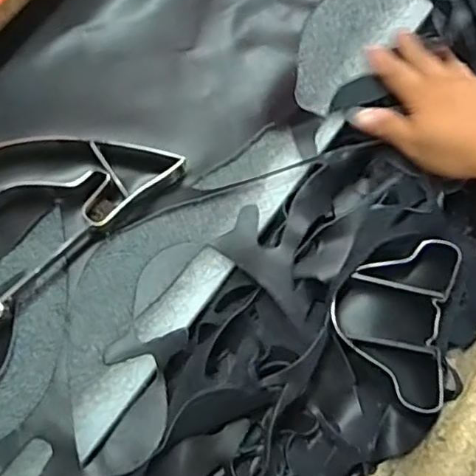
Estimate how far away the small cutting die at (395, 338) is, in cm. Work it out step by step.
Endpoints: (423, 239), (423, 415)
Actual span ≈ 13.9 cm
Apparent span = 415 − 239 = 176 px
Focal length ≈ 580 px
Depth = focal length × actual span / apparent span = 580 × 13.9 / 176 = 45.8 cm
